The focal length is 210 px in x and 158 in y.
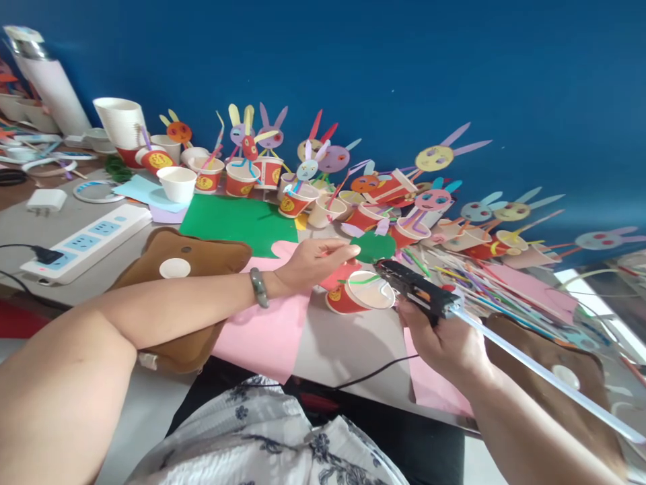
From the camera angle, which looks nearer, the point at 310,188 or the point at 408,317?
the point at 408,317

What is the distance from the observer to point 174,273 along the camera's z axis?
0.787 feet

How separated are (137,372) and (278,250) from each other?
81.1cm

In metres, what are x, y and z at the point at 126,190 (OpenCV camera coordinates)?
(-0.397, -0.144, 0.354)

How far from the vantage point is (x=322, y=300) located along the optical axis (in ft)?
1.241

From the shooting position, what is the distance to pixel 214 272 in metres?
0.275

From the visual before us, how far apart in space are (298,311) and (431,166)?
424 millimetres

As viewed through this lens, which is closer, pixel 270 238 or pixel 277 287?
pixel 277 287

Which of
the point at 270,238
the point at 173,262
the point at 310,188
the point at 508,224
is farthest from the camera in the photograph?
the point at 508,224

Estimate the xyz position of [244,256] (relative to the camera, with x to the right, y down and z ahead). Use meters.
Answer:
(-0.119, 0.030, 0.310)

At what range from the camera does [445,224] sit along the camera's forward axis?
0.585 m

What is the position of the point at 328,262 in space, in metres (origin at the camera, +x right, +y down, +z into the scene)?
(0.004, 0.032, 0.259)

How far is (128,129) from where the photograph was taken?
0.329 m

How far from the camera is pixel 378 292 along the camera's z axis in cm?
32.9

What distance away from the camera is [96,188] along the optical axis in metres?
0.330

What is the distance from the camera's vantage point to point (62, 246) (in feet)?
0.722

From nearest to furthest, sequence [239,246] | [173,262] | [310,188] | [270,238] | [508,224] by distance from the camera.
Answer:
1. [173,262]
2. [239,246]
3. [270,238]
4. [310,188]
5. [508,224]

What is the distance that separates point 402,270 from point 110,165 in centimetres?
57.2

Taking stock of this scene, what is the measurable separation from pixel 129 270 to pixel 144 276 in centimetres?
3.0

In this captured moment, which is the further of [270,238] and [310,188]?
[310,188]

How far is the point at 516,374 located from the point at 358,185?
0.480 metres

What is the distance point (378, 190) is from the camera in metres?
0.494

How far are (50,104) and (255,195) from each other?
0.485 m
